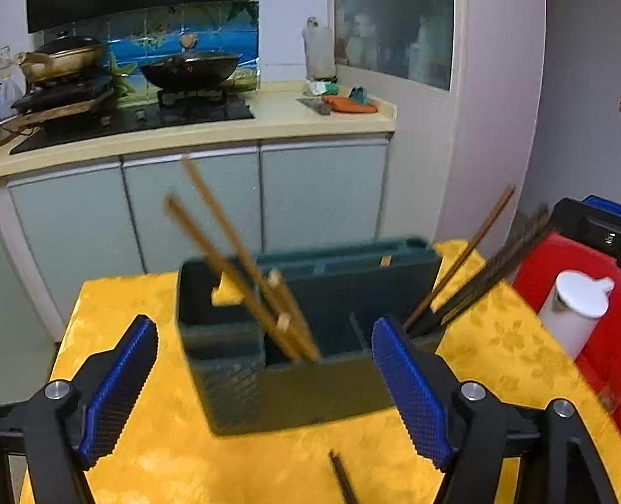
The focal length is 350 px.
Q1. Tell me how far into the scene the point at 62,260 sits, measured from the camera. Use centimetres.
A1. 85.4

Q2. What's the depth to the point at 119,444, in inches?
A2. 10.5

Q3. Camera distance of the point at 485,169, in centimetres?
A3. 78.8

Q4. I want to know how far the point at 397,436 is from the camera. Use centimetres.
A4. 30.5

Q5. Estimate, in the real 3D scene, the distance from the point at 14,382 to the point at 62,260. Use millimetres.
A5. 419

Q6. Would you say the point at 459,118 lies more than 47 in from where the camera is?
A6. no

